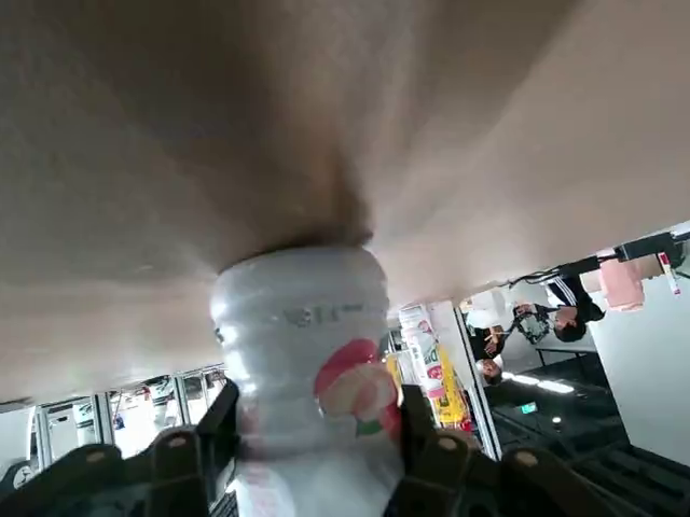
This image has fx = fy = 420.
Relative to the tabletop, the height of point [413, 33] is 0.0 cm.
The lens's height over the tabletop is 3.3 cm.
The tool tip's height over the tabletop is 5.1 cm.
